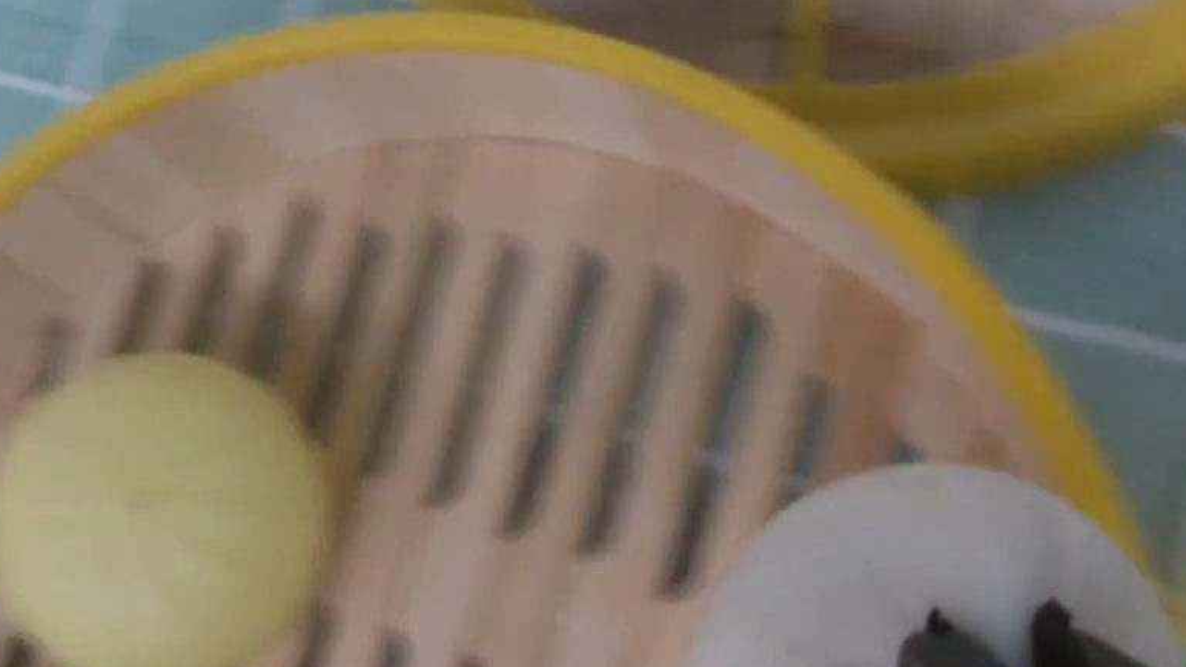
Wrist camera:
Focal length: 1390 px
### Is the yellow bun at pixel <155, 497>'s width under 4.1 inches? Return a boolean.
true

